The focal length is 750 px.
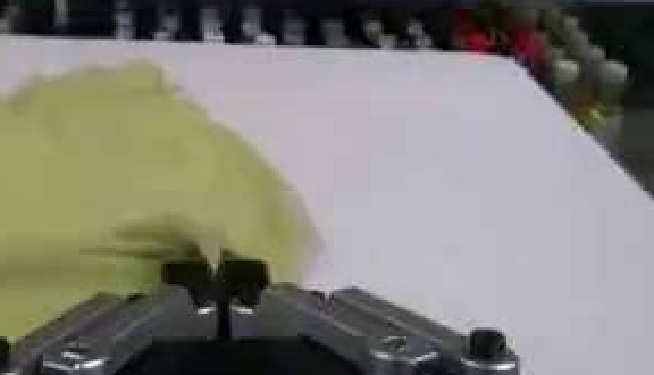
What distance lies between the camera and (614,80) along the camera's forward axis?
126.8cm

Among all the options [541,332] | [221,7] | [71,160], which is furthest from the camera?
[221,7]

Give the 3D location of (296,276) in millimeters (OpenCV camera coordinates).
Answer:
(-17, 45, 396)

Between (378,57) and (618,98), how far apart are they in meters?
0.757

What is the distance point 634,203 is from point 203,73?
12.36 inches

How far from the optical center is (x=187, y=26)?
1260 millimetres

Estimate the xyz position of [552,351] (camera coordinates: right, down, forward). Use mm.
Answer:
(102, 74, 380)

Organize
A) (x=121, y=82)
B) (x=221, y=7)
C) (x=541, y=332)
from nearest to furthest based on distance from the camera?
(x=541, y=332) < (x=121, y=82) < (x=221, y=7)

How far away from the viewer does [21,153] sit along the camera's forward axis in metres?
0.443

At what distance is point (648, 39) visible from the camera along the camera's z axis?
1.358 meters

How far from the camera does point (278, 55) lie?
2.095 ft

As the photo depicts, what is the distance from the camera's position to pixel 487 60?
0.683m

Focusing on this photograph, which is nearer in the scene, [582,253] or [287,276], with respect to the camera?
[287,276]

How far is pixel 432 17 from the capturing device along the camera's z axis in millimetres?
1333

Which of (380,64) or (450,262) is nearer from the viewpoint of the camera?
(450,262)

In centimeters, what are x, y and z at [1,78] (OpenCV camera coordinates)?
(-24.7, -8.2, 53.6)

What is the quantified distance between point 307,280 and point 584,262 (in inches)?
6.23

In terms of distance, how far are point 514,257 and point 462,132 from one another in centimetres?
14.5

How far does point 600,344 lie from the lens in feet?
1.274

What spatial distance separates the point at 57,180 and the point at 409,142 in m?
0.242

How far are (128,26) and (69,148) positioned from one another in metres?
0.799

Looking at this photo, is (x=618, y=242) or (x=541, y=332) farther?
(x=618, y=242)

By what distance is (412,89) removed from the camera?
613 millimetres
